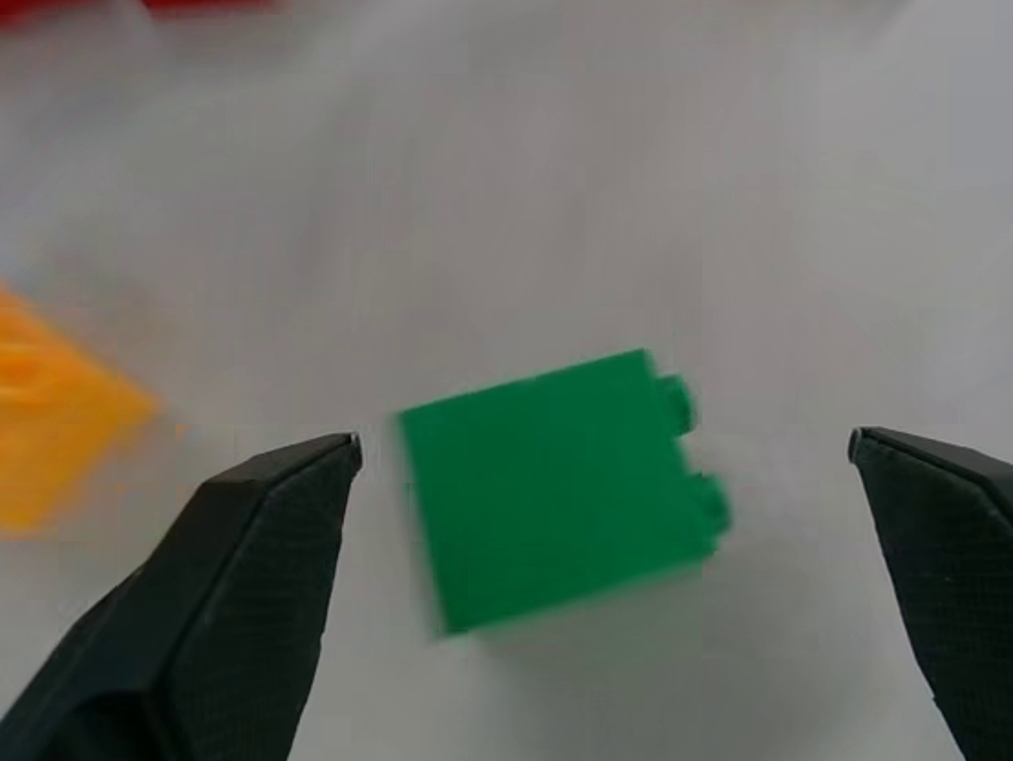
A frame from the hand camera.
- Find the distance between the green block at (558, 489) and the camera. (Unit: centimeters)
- 10 cm, roughly.
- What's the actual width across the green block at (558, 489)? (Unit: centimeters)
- It measures about 4 cm.
